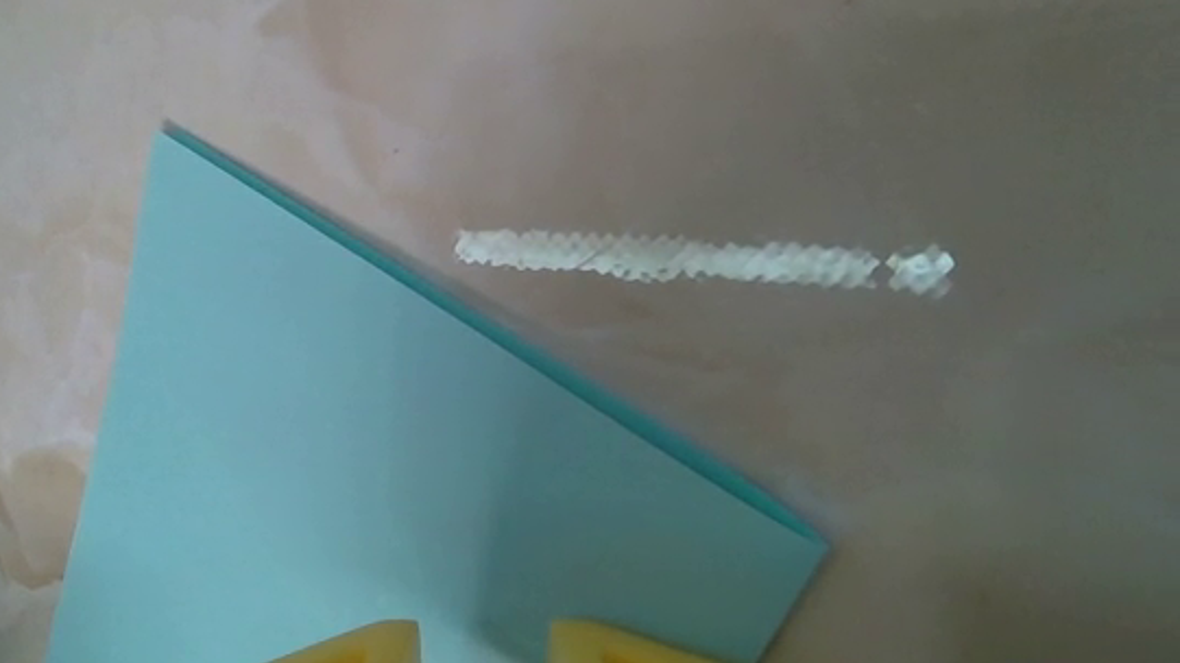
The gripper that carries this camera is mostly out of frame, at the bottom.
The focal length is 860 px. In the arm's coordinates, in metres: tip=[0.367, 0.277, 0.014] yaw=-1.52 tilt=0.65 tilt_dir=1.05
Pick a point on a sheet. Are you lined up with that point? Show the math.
Sheet: at (330, 437)
Spot straight below the gripper: (511, 643)
Error right in the picture ≈ -0.026 m
Error up in the picture ≈ 0.020 m
Picture right, in the arm's axes = (cos(yaw), sin(yaw)) = (cos(-1.52), sin(-1.52)) = (0.051, -0.999)
Picture up, in the arm's axes = (-sin(yaw), cos(yaw)) = (0.999, 0.051)
Move = error right * picture right + error up * picture up = -0.026 * (0.051, -0.999) + 0.020 * (0.999, 0.051) = (0.019, 0.027) m
New position = tip + move = (0.367, 0.277) + (0.019, 0.027) = (0.386, 0.304) m
Distance to move = sqrt(0.019^2 + 0.027^2) = 0.033 m
Lined up (within 0.02 m)? 0.033 >= 0.02, so no
